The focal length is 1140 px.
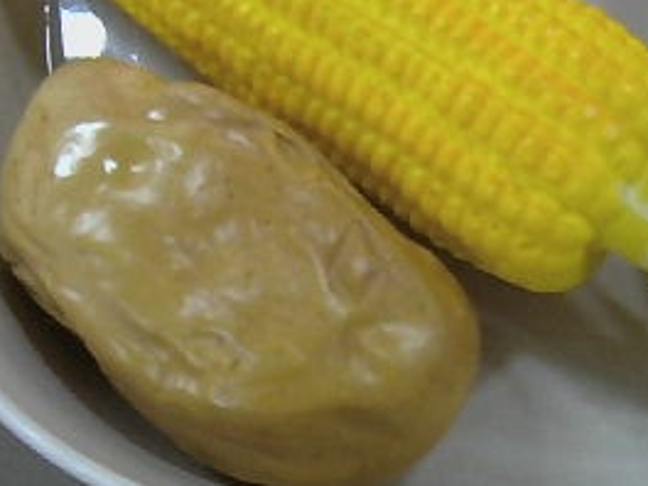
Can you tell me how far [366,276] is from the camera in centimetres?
18.4

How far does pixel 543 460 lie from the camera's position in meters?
0.209

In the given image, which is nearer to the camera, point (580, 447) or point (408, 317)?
point (408, 317)

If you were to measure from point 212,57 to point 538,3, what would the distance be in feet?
0.201

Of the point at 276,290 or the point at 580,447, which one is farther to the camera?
the point at 580,447

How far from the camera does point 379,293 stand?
18.4 cm

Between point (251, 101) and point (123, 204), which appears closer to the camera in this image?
point (123, 204)

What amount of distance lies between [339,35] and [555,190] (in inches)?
1.84

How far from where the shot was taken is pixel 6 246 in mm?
201

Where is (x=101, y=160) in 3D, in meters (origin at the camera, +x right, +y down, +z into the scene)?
(-0.035, -0.013, 0.191)

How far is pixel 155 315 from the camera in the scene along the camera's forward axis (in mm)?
183

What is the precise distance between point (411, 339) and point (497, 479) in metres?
0.042

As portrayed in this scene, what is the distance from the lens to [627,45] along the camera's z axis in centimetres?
19.4

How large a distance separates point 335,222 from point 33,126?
0.054 meters

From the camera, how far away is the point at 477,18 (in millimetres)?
198

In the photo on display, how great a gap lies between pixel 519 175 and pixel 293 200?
3.8cm

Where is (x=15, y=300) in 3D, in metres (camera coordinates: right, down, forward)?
(-0.053, 0.010, 0.206)

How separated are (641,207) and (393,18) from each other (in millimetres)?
53

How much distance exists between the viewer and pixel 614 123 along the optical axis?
19.0 cm

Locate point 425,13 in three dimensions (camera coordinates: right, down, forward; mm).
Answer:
(18, -39, 199)

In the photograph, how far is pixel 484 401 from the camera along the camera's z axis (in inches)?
8.48
